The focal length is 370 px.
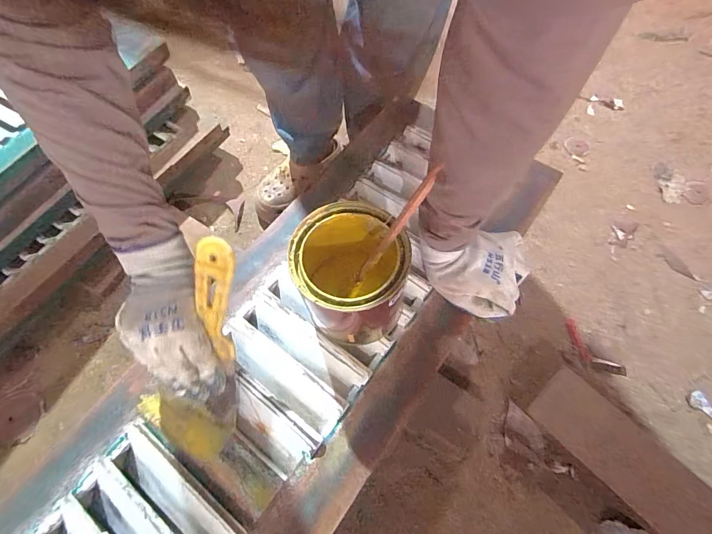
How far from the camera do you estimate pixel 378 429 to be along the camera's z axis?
0.387 meters

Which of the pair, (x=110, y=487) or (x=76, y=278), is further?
(x=76, y=278)

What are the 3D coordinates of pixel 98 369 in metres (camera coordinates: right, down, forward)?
(-0.524, 0.208, 0.750)

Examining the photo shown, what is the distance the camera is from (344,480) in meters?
0.364

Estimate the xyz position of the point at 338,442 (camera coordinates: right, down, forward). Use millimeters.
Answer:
(-18, 180, 379)

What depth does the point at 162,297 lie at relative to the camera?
34.7cm

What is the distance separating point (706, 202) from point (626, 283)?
312 millimetres

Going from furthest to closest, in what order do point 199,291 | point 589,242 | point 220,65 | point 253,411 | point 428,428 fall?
point 220,65 → point 589,242 → point 428,428 → point 253,411 → point 199,291

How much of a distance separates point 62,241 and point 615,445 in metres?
1.109

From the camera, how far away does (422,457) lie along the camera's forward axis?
2.185ft

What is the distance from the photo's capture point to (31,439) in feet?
2.291

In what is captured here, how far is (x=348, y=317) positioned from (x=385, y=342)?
0.067 metres

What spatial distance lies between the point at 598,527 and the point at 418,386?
1.661 ft

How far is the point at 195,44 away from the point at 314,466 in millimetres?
1130

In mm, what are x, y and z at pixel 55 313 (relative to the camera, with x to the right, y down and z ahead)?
(-616, 96, 755)

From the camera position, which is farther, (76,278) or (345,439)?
(76,278)

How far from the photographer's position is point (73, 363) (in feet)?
2.473

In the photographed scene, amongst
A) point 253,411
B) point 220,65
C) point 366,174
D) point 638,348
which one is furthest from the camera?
point 220,65

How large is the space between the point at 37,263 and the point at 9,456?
1.180ft

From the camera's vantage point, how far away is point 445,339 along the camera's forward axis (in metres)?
0.425

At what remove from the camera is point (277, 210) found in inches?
32.95

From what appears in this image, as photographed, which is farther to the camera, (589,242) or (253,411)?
(589,242)

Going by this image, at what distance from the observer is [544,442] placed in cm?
66.2
